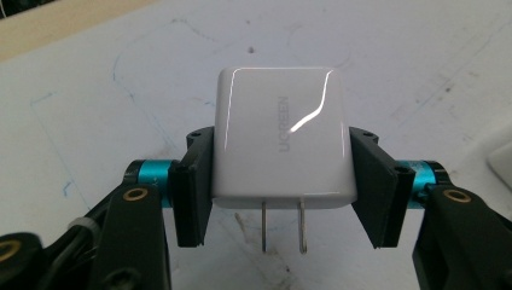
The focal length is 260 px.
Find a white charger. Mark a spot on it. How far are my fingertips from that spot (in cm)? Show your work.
Where the fingertips would meet: at (278, 162), depth ≈ 11.4 cm
White charger: at (283, 166), depth ≈ 8.8 cm
Ahead = object depth − fingertip depth = 8.8 − 11.4 = -2.6 cm
Right of the fingertips ≈ -0.1 cm
Down from the fingertips ≈ 0.0 cm
Total distance = √(ahead² + right² + down²) = √((-2.6)² + (-0.1)² + 0.0²) = 2.6 cm
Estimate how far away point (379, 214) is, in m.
0.08
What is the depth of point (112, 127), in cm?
16.3
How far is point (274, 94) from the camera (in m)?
0.10
